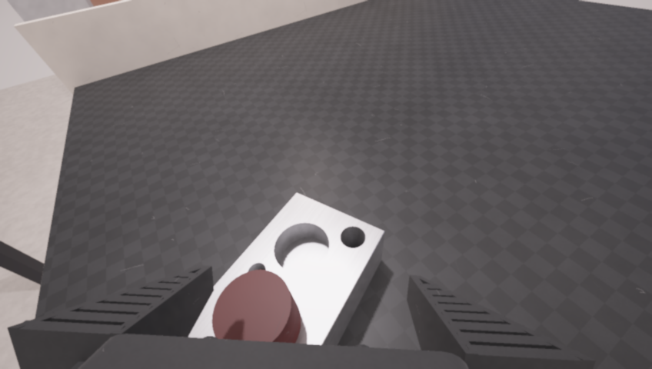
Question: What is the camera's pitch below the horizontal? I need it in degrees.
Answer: 47°.

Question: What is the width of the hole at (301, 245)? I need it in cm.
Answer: 4.1 centimetres.

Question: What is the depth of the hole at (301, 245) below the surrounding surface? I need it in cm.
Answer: 2.2 centimetres.

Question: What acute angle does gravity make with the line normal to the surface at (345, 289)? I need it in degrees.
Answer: 1°.

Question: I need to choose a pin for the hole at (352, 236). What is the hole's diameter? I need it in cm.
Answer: 1.9 centimetres.

